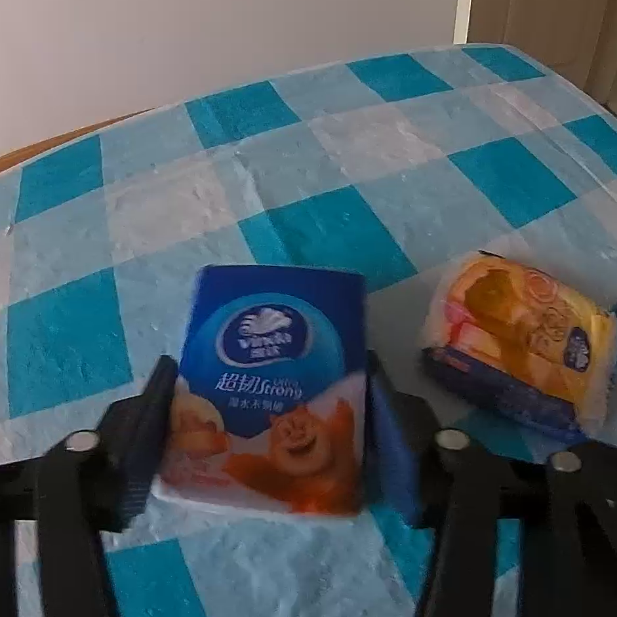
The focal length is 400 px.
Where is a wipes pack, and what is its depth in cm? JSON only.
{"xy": [267, 405], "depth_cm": 9.7}
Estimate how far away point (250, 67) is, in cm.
120.1
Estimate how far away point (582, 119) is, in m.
0.210
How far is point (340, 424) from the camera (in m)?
0.094
